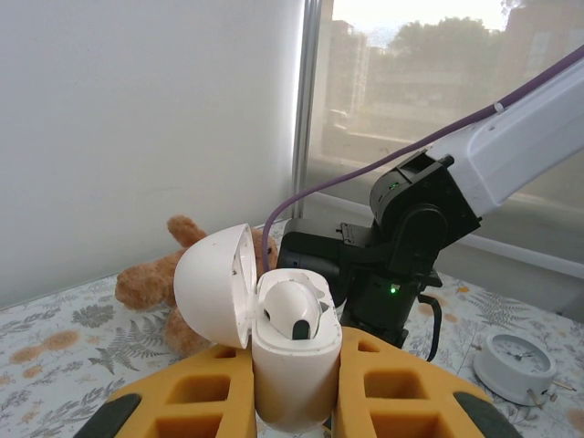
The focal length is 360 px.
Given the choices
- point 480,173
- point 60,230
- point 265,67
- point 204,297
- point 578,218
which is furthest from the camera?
point 265,67

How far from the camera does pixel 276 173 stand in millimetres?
1004

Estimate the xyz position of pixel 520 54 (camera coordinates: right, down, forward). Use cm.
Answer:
(43.8, -31.1, 67.0)

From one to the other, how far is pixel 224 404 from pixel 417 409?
0.032m

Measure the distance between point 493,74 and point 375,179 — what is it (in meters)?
0.343

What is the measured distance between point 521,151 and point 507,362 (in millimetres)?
301

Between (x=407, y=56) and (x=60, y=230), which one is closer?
(x=60, y=230)

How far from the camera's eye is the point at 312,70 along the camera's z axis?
918mm

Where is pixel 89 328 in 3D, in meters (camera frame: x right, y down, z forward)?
(-0.284, 0.156, 0.511)

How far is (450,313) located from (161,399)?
25.04 inches

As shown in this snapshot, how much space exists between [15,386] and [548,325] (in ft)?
2.524

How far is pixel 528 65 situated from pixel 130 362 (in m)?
0.832

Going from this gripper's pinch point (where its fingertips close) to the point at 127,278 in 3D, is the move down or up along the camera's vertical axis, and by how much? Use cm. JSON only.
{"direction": "down", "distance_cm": 4.0}

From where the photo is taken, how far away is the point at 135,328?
518mm

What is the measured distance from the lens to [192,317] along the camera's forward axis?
0.079m

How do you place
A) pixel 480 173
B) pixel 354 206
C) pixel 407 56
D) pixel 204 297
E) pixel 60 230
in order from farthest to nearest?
pixel 354 206 → pixel 407 56 → pixel 60 230 → pixel 480 173 → pixel 204 297

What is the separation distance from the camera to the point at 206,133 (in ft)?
2.615

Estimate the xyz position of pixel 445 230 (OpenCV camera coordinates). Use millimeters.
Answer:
(116, 8, 263)

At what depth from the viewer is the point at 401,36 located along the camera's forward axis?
0.797 meters

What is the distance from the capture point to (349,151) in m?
0.957

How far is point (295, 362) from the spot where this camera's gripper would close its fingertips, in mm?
22

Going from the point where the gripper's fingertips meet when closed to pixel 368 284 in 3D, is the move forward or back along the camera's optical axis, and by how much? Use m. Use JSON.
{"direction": "forward", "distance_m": 0.208}

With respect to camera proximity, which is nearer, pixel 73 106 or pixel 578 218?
pixel 73 106

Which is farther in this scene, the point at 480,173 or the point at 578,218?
the point at 578,218

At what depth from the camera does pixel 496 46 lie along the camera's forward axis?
27.17 inches

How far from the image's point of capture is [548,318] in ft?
2.016

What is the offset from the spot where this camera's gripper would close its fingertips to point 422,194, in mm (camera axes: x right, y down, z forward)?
(98, -53, 173)
